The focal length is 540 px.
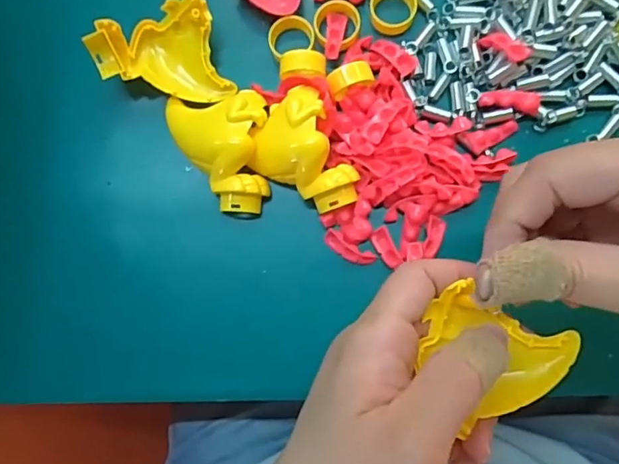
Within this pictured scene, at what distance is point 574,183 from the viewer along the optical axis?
178 millimetres

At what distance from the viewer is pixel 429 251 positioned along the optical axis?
28.4 centimetres

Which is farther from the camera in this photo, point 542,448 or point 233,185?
point 542,448

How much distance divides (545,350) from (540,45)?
16.5 centimetres

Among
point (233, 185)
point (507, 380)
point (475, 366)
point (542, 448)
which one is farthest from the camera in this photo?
point (542, 448)

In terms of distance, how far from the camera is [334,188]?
285 mm

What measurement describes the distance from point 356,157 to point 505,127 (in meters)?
0.083

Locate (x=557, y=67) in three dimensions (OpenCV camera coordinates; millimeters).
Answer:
(133, -89, 289)

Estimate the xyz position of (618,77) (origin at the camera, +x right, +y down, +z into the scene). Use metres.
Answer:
(0.164, -0.082, 0.288)

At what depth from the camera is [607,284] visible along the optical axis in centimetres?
17.4

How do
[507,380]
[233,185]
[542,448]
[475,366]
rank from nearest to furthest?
[475,366], [507,380], [233,185], [542,448]

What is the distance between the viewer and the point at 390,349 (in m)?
0.195

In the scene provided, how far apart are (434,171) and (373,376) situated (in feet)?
0.459

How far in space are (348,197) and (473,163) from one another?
0.069m

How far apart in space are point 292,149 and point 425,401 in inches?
6.05

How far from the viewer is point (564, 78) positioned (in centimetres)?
29.1

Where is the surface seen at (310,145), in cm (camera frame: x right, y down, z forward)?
(0.1, -4.5, 27.5)

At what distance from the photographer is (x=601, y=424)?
431mm

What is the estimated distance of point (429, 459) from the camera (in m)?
0.169

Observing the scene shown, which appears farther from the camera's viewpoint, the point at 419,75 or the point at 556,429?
the point at 556,429

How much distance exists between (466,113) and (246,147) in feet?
0.397

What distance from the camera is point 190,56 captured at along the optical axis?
302 millimetres

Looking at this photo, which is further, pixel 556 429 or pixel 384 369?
pixel 556 429
